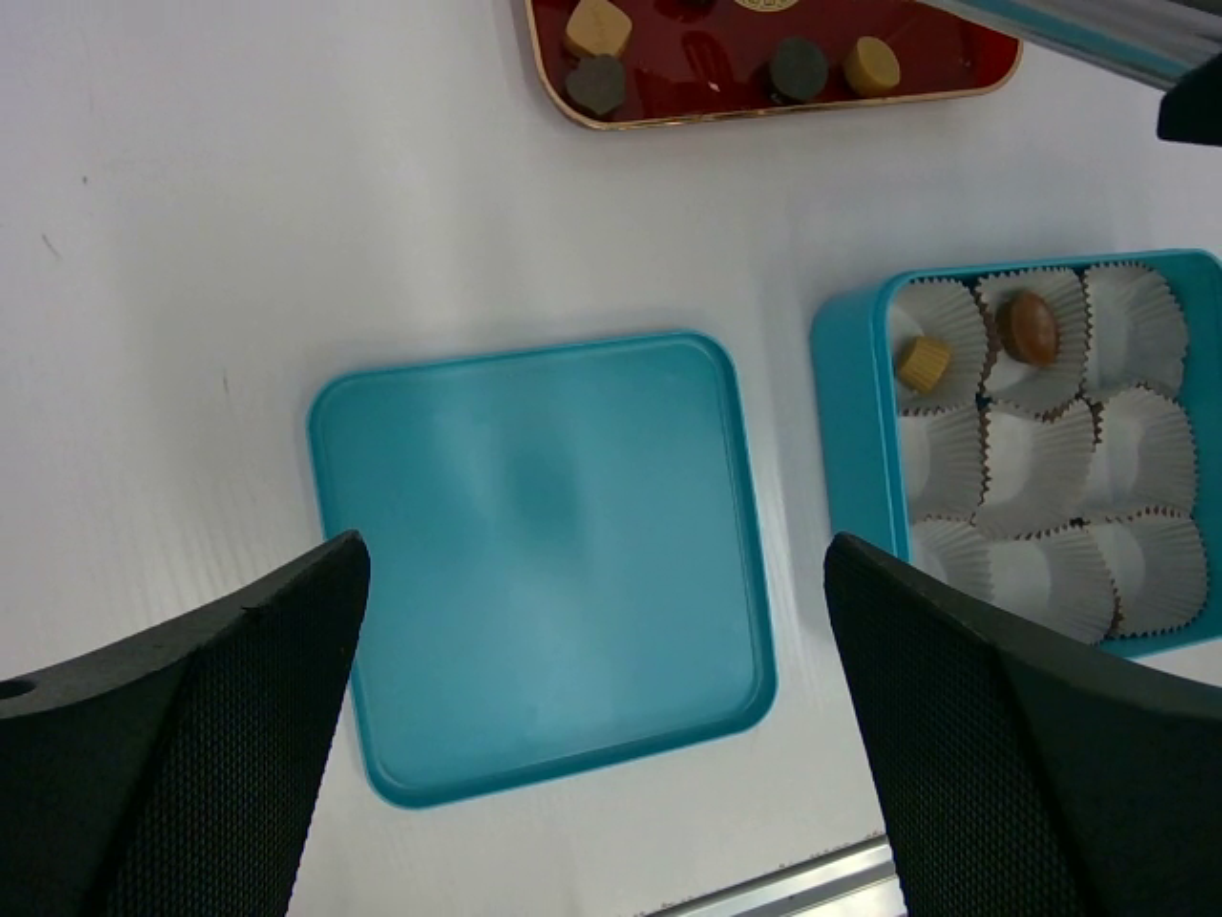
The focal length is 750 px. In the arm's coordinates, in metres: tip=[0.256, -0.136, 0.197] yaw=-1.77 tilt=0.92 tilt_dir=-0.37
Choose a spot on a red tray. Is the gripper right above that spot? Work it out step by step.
Red tray: pixel (694, 62)
Spot straight below the gripper: (511, 514)
Offset right in the image ≈ 0.080 m
Offset up in the image ≈ 0.204 m
Image right, in the arm's axes = (cos(yaw), sin(yaw)) = (cos(-1.77), sin(-1.77)) = (-0.198, -0.980)
Image up, in the arm's axes = (-sin(yaw), cos(yaw)) = (0.980, -0.198)
Move = offset right × image right + offset up × image up = 0.080 × (-0.198, -0.980) + 0.204 × (0.980, -0.198) = (0.184, -0.119) m
New position = tip + move = (0.256, -0.136) + (0.184, -0.119) = (0.440, -0.255) m
Length of the move = √(0.184² + (-0.119)²) = 0.219 m
Lined up (within 0.02 m)? 0.219 ≥ 0.02, so no
